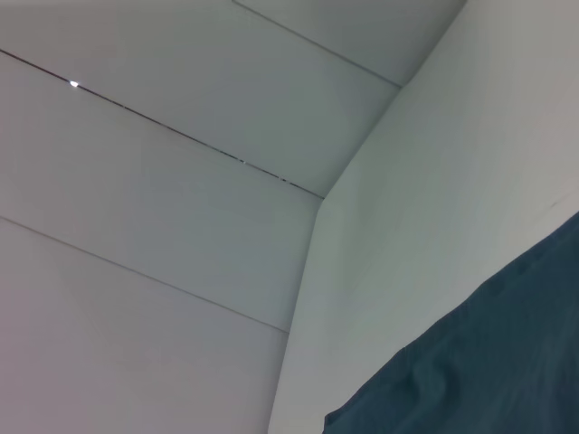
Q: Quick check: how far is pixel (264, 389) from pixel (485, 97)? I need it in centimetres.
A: 65.3 cm
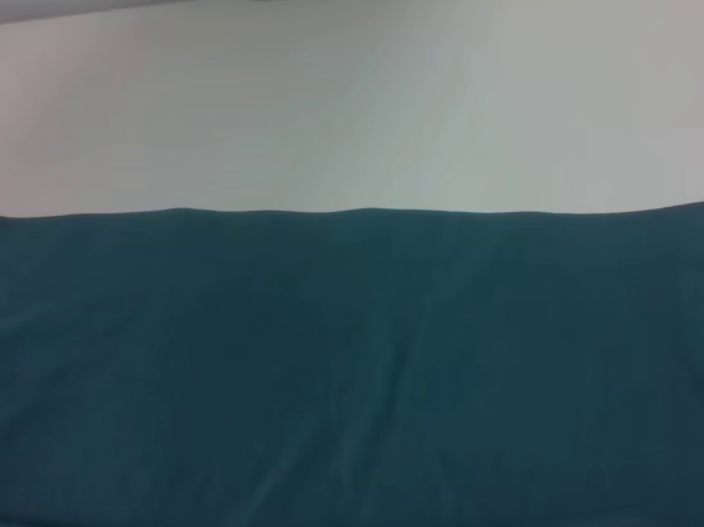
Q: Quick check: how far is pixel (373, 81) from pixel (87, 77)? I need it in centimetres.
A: 32.2 cm
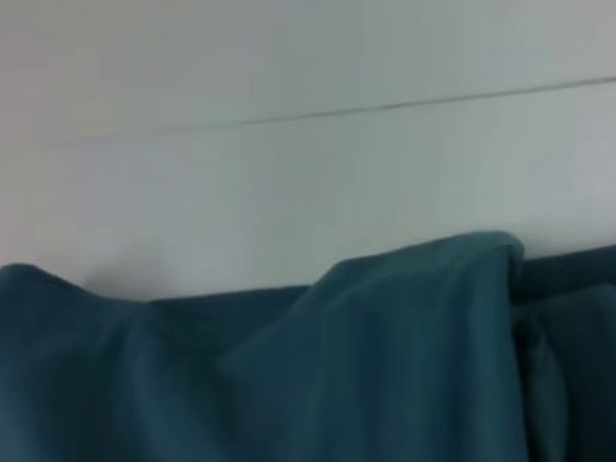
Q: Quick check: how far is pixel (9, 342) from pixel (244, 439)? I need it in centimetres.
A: 9.9 cm
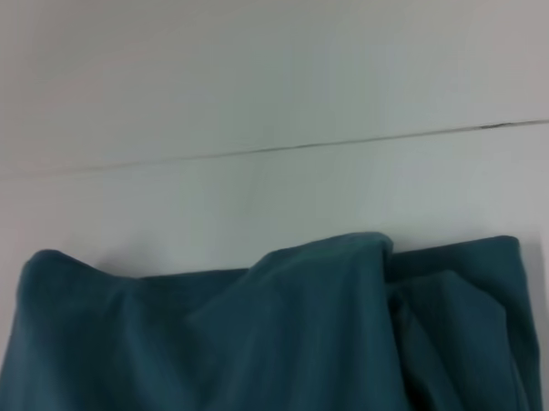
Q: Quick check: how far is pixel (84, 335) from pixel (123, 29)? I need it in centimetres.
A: 34.3 cm
